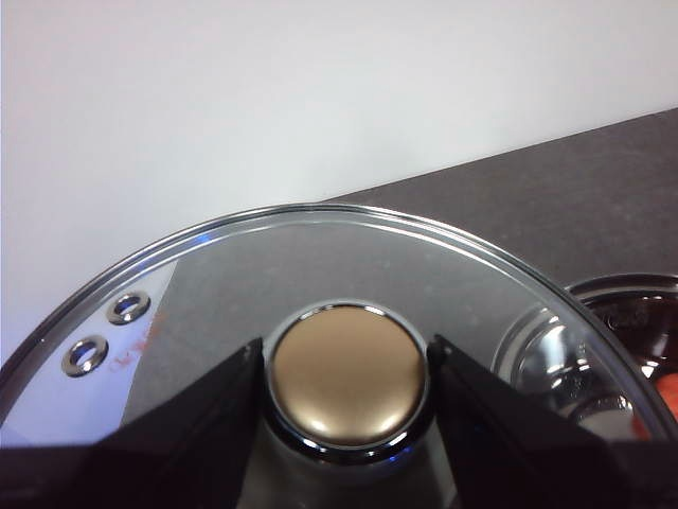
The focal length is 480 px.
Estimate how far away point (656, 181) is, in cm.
70.1
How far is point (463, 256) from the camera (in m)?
0.203
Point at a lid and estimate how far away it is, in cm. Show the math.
Pixel: (302, 296)
Edges: (14, 355), (626, 355)
Apparent span = 626 - 14 = 612 px
Physical span ≈ 21.8 cm
Distance from the camera = focal length × physical span / apparent span = 480 × 21.8 / 612 = 17.1 cm
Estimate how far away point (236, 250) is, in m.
0.206
